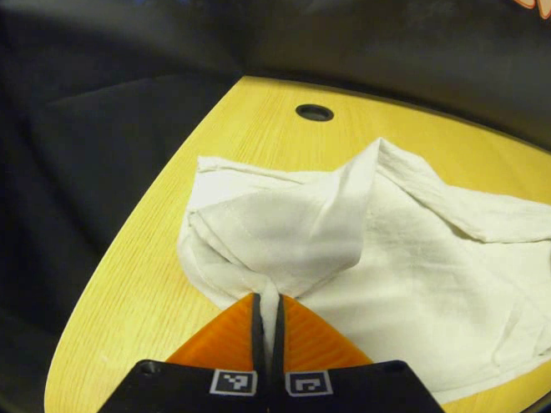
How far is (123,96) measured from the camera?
351 millimetres

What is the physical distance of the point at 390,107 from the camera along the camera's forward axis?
0.39 metres

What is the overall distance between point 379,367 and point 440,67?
1.563 ft

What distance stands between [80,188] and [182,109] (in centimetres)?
30.0

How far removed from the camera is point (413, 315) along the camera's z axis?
139mm

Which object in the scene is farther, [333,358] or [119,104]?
[119,104]

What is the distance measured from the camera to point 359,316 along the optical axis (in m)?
0.14

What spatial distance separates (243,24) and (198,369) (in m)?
0.42

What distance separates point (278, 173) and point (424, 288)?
6.26 inches

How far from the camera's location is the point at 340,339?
0.10m

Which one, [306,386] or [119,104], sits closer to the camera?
[306,386]

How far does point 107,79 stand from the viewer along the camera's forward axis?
318 millimetres

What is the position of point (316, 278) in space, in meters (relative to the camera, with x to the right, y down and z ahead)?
(0.025, 0.049, 0.153)

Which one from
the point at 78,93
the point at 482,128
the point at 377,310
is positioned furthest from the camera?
the point at 482,128

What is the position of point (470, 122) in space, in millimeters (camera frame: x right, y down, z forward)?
(397, -185, 409)

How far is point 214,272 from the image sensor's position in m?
0.15

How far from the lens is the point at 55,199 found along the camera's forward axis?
432 millimetres

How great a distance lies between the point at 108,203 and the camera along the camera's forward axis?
0.51m

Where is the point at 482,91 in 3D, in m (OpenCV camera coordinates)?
(0.388, -0.234, 0.340)

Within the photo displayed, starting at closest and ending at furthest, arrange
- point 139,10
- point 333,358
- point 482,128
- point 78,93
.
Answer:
1. point 333,358
2. point 139,10
3. point 78,93
4. point 482,128

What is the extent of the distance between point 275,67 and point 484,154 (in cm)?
37.3

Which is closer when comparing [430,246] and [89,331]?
[89,331]

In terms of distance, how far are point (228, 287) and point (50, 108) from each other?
474 millimetres
